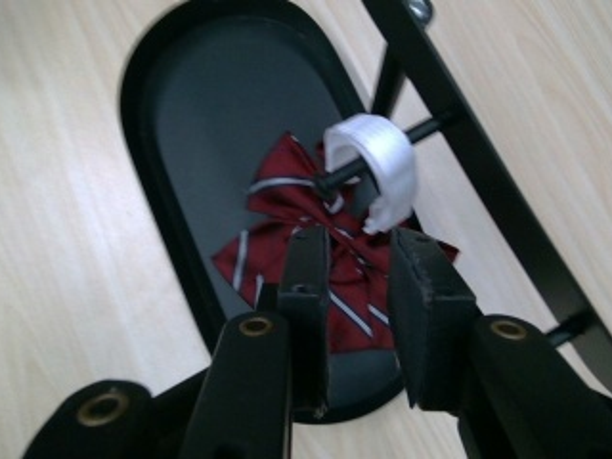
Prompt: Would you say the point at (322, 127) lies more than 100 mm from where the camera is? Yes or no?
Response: Yes

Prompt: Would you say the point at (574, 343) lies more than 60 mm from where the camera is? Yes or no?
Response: Yes

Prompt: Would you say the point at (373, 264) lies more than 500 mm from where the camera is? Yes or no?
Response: No

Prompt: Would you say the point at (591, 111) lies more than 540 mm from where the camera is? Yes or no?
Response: No

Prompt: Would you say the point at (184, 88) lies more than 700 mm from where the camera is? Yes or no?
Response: No

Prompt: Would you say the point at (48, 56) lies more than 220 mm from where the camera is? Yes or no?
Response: Yes

